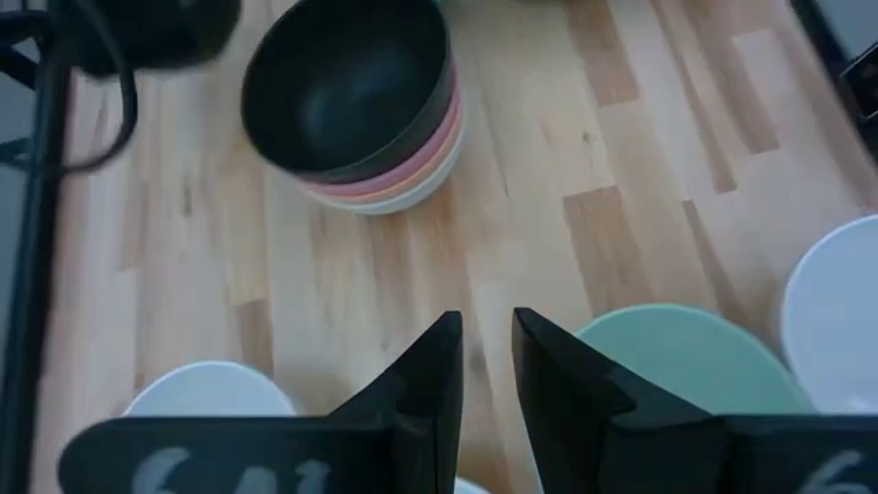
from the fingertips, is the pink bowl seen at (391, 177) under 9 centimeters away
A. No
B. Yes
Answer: A
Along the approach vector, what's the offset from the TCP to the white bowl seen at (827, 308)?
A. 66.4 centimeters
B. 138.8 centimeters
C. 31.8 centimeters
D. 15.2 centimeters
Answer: D
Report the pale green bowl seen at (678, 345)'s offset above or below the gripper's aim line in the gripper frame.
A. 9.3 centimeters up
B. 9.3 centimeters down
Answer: B
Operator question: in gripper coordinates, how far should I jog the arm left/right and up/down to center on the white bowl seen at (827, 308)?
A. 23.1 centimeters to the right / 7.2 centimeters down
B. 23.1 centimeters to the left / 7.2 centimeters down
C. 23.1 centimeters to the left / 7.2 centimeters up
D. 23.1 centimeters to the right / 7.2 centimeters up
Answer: A
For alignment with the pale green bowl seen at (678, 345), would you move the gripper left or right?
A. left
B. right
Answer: B
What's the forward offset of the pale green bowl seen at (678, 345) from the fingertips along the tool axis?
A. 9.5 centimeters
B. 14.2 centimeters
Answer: B
